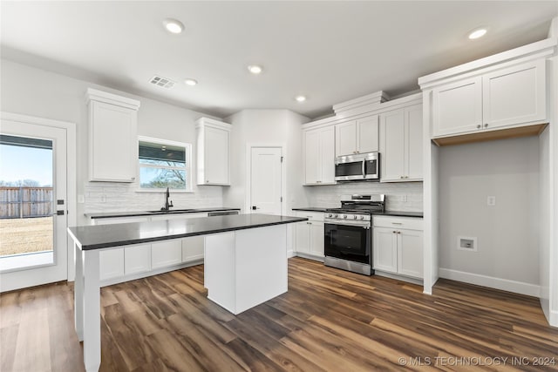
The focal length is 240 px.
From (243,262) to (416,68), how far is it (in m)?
3.21

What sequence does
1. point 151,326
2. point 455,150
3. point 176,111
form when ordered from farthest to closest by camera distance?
point 176,111 > point 455,150 > point 151,326

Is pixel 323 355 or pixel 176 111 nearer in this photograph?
pixel 323 355

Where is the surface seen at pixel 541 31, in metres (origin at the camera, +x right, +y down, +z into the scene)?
(2.65, -1.55, 2.45)

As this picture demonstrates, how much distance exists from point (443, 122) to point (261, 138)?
2.90 m

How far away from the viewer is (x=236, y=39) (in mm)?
2574

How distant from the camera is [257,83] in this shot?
359 cm

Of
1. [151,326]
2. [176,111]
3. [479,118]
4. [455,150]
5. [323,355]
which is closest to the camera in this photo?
[323,355]

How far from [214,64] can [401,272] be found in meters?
3.67

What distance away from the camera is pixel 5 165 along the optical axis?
2.94 metres

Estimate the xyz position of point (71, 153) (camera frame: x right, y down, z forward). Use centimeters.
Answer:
(-283, -44, 333)

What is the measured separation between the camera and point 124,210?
3783 mm

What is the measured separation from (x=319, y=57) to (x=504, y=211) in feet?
9.70

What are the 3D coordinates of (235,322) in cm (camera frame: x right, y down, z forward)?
(-40, 128, 227)

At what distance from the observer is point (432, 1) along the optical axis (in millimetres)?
2053

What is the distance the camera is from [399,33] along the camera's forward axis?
8.10 feet

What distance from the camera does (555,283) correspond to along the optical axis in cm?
218

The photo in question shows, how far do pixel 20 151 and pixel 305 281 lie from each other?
3983 millimetres

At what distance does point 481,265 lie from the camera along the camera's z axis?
314cm

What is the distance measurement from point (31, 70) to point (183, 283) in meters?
3.35

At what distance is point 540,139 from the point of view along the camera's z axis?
8.70 feet

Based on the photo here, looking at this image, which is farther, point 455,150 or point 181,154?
point 181,154
